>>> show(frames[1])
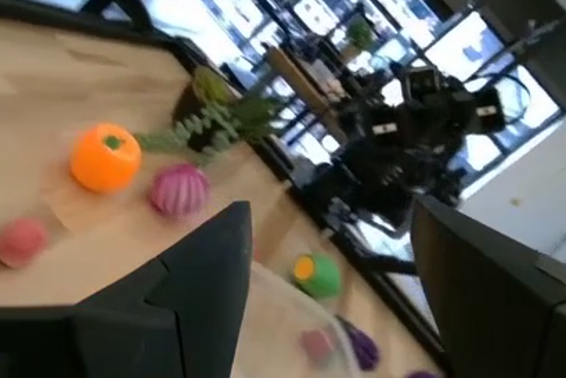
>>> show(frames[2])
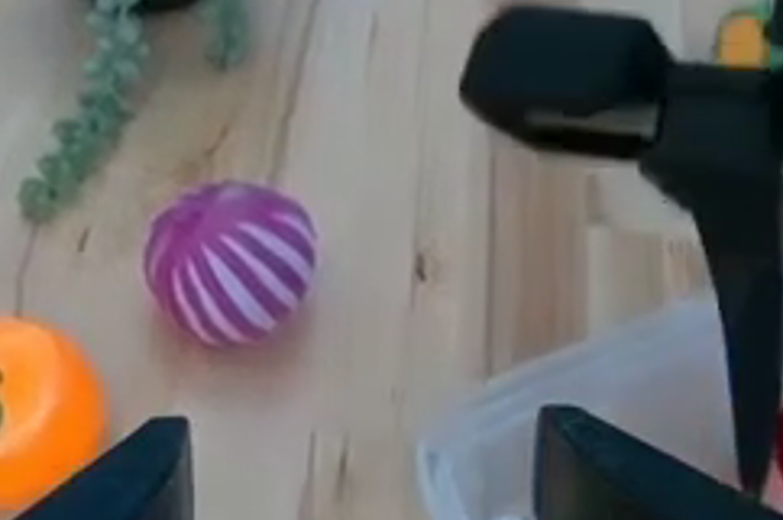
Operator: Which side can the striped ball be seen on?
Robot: Left
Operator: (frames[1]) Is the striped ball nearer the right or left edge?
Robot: Left
